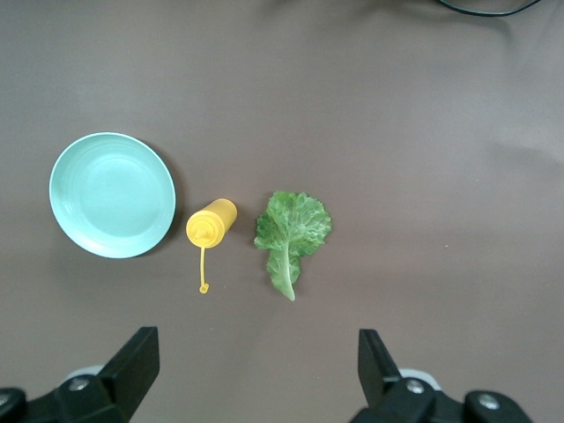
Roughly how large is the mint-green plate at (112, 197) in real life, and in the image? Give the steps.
Real size ~ 19.9 cm
Edges: (49, 195), (174, 195)
Apparent size = 174 - 49 = 125 px
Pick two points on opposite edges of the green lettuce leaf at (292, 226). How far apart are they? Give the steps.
Real size ~ 14.0 cm
Edges: (269, 272), (308, 196)
Apparent size = sqrt((308 - 269)**2 + (272 - 196)**2) = 85 px
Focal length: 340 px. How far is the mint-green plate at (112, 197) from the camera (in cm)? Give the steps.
Depth = focal length * real size / apparent size = 340 * 19.9 / 125 = 54.1 cm
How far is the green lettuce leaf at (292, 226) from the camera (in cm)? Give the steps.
Depth = focal length * real size / apparent size = 340 * 14.0 / 85 = 56.0 cm
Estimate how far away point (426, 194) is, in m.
0.553
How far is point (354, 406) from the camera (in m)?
0.625
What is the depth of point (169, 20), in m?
0.510
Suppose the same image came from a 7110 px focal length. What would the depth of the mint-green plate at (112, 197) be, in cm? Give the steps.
Depth = focal length * real size / apparent size = 7110 * 19.9 / 125 = 1131.9 cm
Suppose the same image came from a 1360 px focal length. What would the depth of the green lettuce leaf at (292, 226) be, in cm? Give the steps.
Depth = focal length * real size / apparent size = 1360 * 14.0 / 85 = 224.0 cm
